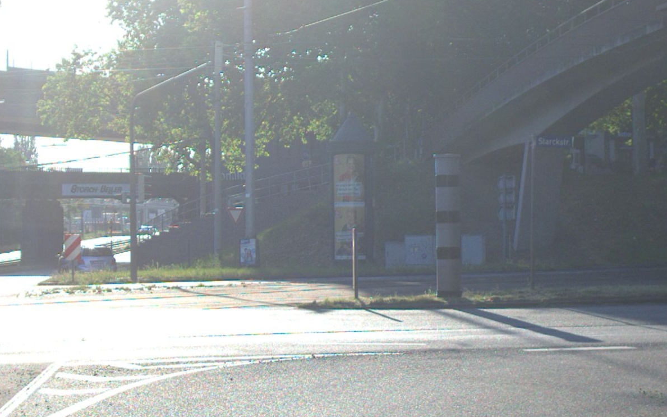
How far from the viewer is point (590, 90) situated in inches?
2539

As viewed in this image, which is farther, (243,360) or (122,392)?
(243,360)

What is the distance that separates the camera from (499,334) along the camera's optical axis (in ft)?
82.8

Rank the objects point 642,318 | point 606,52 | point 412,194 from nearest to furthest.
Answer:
point 642,318 < point 606,52 < point 412,194

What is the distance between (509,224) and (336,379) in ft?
189

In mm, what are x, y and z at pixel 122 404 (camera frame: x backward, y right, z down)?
(-15764, -1741, 1609)

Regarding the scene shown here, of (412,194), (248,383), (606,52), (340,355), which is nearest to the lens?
(248,383)

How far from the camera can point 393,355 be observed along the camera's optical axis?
2132 centimetres

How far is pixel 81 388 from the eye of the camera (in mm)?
17239

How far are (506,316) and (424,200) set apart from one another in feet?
153

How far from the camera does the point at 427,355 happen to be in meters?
21.1

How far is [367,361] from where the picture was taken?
2046cm

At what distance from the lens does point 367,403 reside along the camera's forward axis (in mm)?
16028

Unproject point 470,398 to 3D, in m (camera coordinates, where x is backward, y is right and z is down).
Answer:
(-16.59, 1.18, 1.63)

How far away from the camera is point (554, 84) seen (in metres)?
64.2

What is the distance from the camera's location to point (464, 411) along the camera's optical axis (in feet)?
51.0

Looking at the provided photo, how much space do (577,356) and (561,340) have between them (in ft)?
8.88

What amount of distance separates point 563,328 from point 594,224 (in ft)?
159

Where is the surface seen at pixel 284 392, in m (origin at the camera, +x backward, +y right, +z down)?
(-16.99, -0.43, 1.61)

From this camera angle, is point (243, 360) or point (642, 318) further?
point (642, 318)

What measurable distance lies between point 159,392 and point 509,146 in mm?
60500

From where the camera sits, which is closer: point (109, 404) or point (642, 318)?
point (109, 404)

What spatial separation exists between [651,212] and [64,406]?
6113 centimetres
